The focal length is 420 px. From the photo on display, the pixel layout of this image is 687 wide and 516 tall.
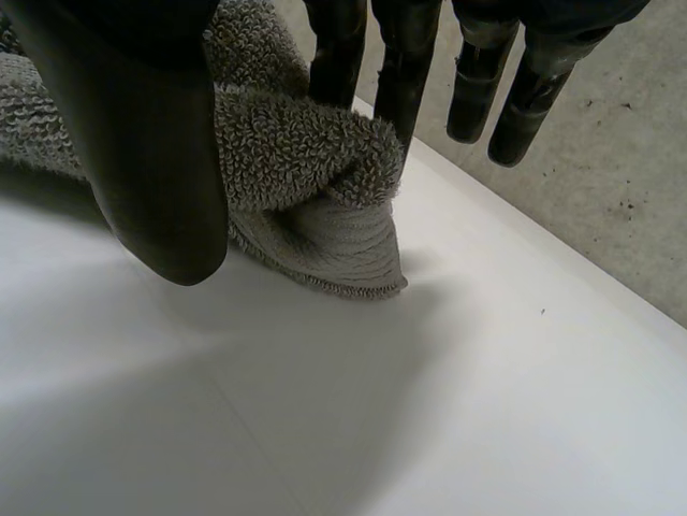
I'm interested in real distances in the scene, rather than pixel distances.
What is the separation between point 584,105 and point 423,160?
0.668 feet

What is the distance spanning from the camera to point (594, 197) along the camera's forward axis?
0.518 m

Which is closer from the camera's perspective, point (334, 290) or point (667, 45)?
point (334, 290)

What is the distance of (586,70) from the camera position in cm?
51.0

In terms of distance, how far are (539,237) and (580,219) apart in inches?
2.71

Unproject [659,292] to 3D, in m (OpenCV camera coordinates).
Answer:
(0.371, 0.045, 0.486)

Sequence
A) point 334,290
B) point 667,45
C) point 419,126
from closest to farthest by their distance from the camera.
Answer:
point 334,290
point 667,45
point 419,126

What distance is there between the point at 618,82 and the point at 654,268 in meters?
0.222

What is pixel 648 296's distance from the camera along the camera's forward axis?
1.613ft

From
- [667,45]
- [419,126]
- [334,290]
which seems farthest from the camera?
[419,126]

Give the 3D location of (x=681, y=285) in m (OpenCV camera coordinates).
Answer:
(0.386, 0.035, 0.474)

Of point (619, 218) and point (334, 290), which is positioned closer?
point (334, 290)

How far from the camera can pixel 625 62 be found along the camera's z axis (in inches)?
19.15

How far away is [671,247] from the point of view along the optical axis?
476mm

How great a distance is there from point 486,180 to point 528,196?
0.062 meters

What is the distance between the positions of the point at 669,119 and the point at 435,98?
289mm

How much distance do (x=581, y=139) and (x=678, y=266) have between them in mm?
183

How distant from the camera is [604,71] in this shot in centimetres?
49.9

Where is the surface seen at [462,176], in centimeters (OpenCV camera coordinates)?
(16.7, -10.6, 57.8)

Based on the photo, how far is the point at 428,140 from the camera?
639 mm

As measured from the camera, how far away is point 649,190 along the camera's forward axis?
0.483m

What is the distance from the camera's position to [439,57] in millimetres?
619
